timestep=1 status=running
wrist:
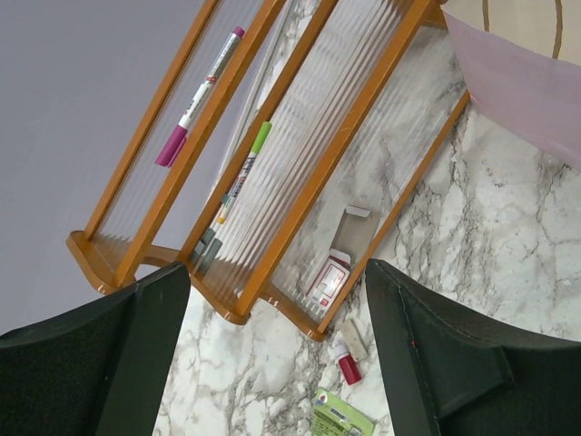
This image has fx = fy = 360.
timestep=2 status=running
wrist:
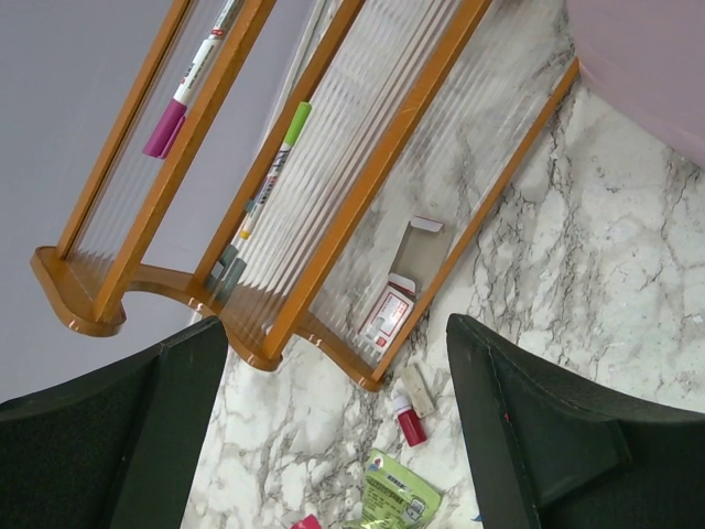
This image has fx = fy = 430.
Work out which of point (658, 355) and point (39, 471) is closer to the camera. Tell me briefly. It's point (39, 471).
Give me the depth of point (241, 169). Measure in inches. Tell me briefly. I'd say 26.5 in.
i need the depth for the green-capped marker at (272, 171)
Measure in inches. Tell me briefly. The green-capped marker at (272, 171) sits about 16.1 in away.
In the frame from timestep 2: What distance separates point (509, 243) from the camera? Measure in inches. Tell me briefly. 17.4 in.
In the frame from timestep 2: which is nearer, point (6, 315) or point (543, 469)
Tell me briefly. The nearer one is point (543, 469).
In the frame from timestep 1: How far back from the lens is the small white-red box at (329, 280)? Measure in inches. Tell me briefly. Estimated at 20.0 in.
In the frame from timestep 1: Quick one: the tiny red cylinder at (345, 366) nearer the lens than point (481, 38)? no
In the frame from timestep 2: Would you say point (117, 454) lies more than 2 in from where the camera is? yes
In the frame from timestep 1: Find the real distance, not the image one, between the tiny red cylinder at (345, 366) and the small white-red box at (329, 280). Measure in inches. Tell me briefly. Somewhere around 4.6 in.
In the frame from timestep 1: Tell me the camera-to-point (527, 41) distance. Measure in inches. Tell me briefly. That's 10.2 in.
